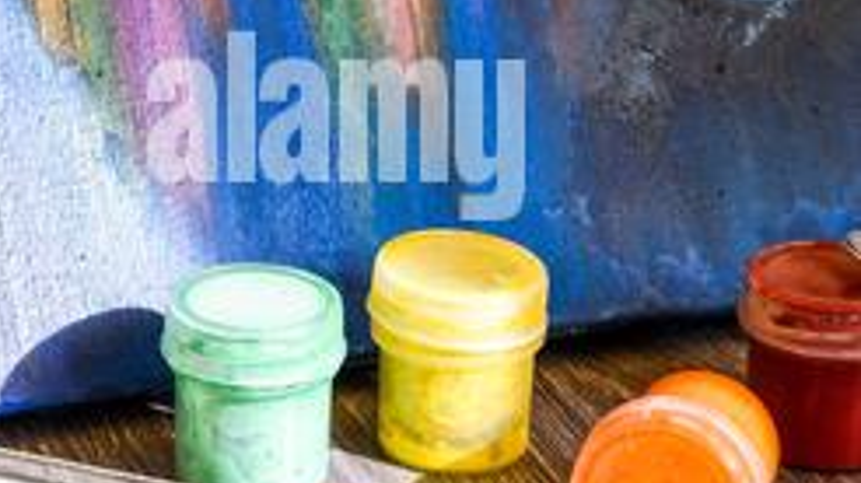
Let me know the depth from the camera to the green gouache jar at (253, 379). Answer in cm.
It's roughly 70.7cm from the lens.
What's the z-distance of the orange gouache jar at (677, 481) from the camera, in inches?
27.1in or so.
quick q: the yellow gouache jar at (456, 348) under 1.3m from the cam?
yes
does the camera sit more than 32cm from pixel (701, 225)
yes
